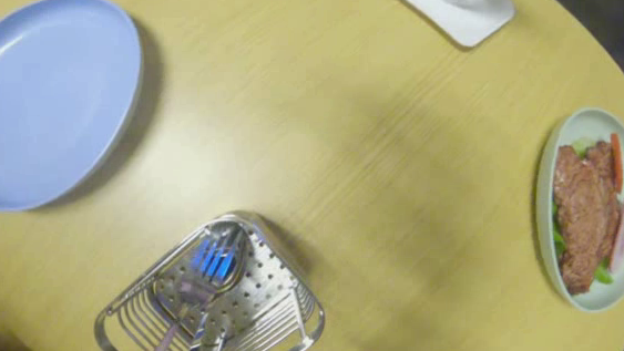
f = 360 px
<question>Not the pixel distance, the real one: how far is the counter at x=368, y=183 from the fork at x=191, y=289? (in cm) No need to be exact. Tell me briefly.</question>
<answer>Straight line: 15 centimeters.</answer>
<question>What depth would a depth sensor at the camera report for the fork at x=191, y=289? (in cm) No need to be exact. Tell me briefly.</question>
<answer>The depth is 23 centimeters.</answer>
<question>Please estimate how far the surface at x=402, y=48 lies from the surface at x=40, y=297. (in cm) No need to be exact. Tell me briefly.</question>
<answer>I get 39 centimeters.</answer>
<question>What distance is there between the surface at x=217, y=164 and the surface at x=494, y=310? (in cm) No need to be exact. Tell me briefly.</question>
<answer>About 27 centimeters, straight-line.</answer>
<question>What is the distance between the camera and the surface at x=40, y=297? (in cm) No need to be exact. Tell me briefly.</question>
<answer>It's roughly 23 centimeters from the lens.</answer>
